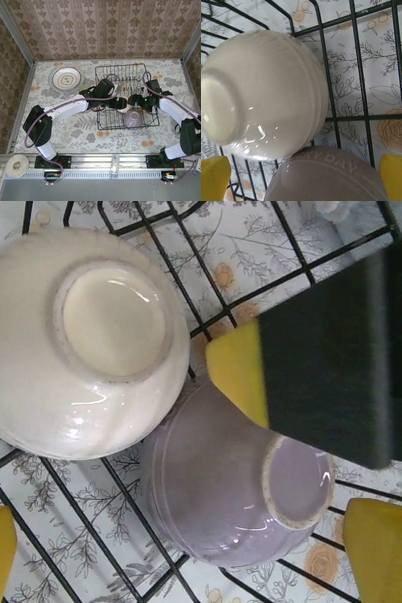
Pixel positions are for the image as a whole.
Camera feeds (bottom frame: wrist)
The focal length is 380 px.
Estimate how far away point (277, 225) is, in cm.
33.1
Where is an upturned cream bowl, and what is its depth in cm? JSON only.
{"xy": [49, 353], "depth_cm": 14.1}
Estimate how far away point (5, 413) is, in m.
0.151
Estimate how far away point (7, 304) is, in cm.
14.3
